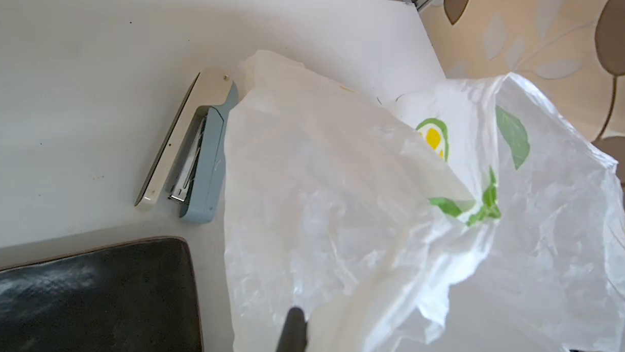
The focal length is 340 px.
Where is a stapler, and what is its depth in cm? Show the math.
Pixel: (192, 150)
Edge pixels: (177, 201), (216, 68)
Size in pixels = √((216 − 177)² + (201 − 68)²) = 139 px
Real size ≈ 13.3 cm
Distance = focal length × real size ÷ size in pixels = 340 × 13.3 ÷ 139 = 32.5 cm
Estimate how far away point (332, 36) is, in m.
0.549
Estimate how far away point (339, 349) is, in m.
0.076
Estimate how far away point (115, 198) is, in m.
0.307
